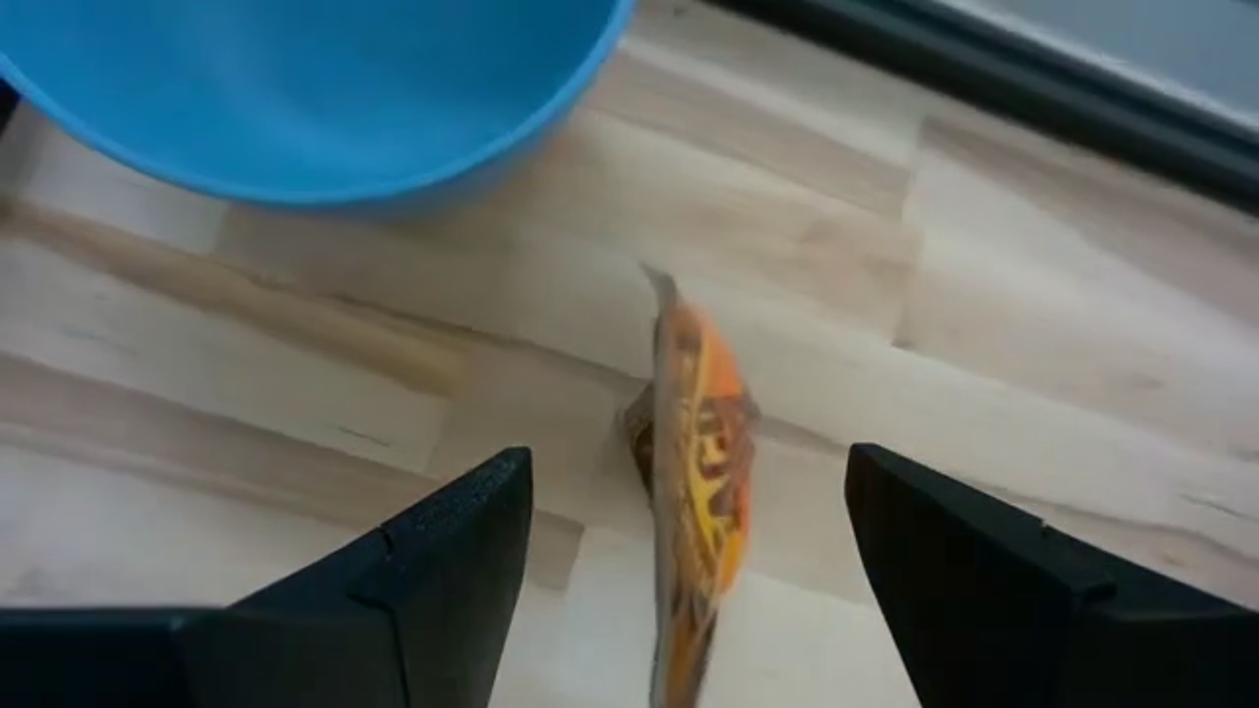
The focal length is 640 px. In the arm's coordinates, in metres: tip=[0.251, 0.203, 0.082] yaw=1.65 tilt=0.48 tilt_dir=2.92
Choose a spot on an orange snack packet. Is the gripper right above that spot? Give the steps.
Orange snack packet: pixel (697, 463)
Spot straight below the gripper: (687, 469)
Error right in the picture ~ 0.002 m
Error up in the picture ~ 0.001 m
Picture right, in the arm's axes = (cos(yaw), sin(yaw)) = (cos(1.65), sin(1.65)) = (-0.079, 0.997)
Picture up, in the arm's axes = (-sin(yaw), cos(yaw)) = (-0.997, -0.079)
Move = error right * picture right + error up * picture up = 0.002 * (-0.079, 0.997) + 0.001 * (-0.997, -0.079) = (-0.001, 0.002) m
New position = tip + move = (0.251, 0.203) + (-0.001, 0.002) = (0.250, 0.205) m
Distance to move = sqrt((-0.001)**2 + 0.002**2) = 0.002 m
Lined up (within 0.02 m)? 0.002 < 0.02, so yes
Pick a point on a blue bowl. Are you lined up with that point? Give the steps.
Blue bowl: pixel (315, 89)
Spot straight below the gripper: (687, 469)
Error right in the picture ~ -0.099 m
Error up in the picture ~ 0.115 m
Picture right, in the arm's axes = (cos(yaw), sin(yaw)) = (cos(1.65), sin(1.65)) = (-0.079, 0.997)
Picture up, in the arm's axes = (-sin(yaw), cos(yaw)) = (-0.997, -0.079)
Move = error right * picture right + error up * picture up = -0.099 * (-0.079, 0.997) + 0.115 * (-0.997, -0.079) = (-0.107, -0.108) m
New position = tip + move = (0.251, 0.203) + (-0.107, -0.108) = (0.144, 0.095) m
Distance to move = sqrt((-0.107)**2 + (-0.108)**2) = 0.152 m
Lined up (within 0.02 m)? 0.152 >= 0.02, so no
